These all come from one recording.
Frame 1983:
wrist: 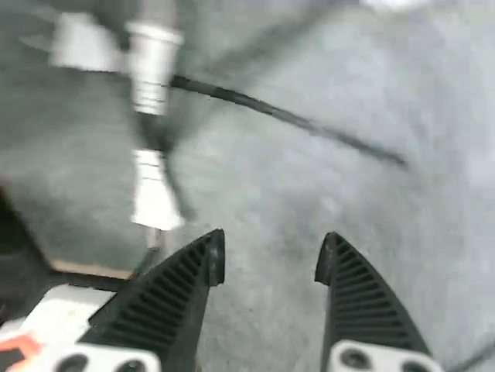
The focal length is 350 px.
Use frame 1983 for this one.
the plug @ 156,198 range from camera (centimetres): 19.6
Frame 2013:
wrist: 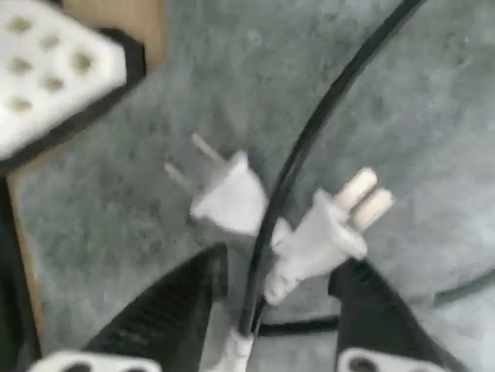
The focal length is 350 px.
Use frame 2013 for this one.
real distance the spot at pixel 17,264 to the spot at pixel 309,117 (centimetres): 12.1
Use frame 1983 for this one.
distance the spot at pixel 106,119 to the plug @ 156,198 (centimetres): 4.9
